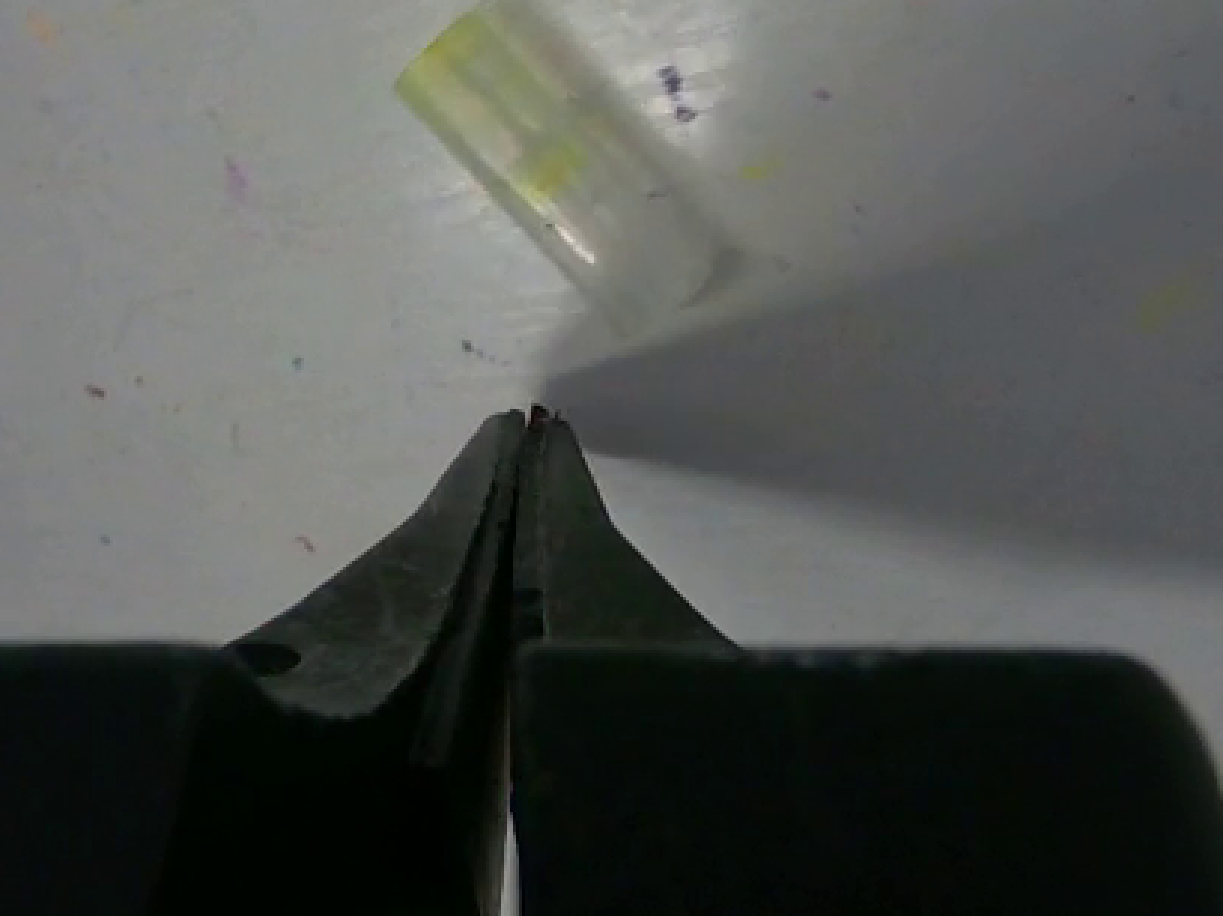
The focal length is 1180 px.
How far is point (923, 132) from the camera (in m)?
0.115
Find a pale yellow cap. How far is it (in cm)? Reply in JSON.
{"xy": [562, 162], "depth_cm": 13.4}
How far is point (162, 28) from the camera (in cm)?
14.6
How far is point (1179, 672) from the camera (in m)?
0.136
